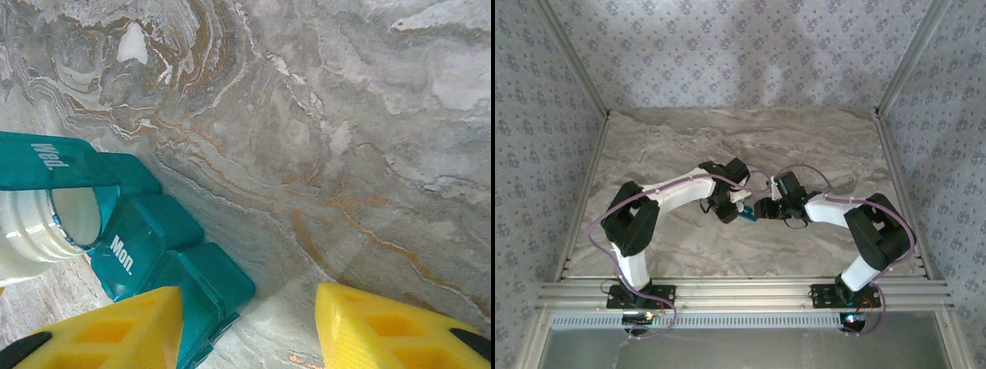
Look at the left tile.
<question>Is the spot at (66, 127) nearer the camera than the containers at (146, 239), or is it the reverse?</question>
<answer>The containers at (146, 239).</answer>
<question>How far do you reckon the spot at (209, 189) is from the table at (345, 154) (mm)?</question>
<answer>53 millimeters.</answer>
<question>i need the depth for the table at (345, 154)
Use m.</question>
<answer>0.09 meters.</answer>
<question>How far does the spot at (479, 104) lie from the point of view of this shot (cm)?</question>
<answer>7 centimeters.</answer>
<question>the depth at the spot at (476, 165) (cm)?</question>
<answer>7 centimeters.</answer>
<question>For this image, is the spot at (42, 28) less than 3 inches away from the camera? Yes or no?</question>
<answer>No.</answer>
